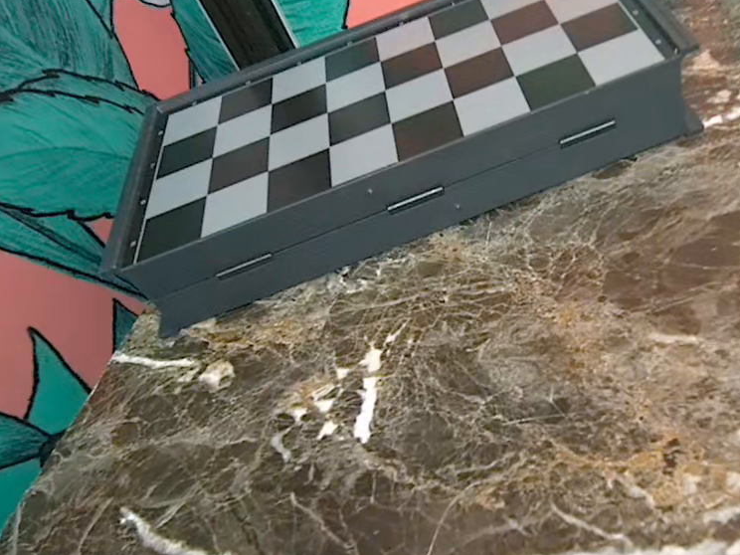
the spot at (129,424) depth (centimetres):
28.9
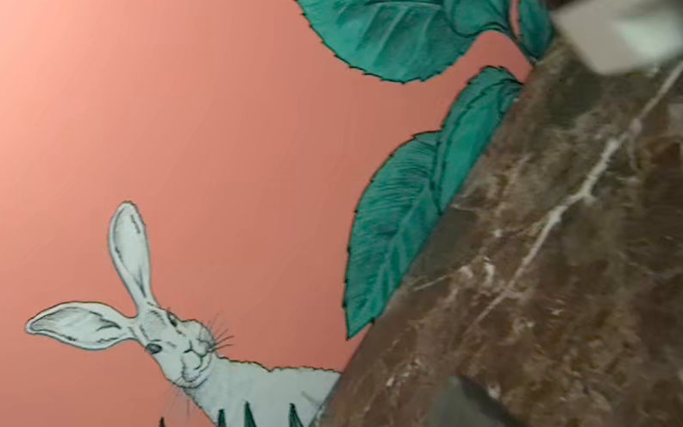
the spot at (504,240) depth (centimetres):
61.5
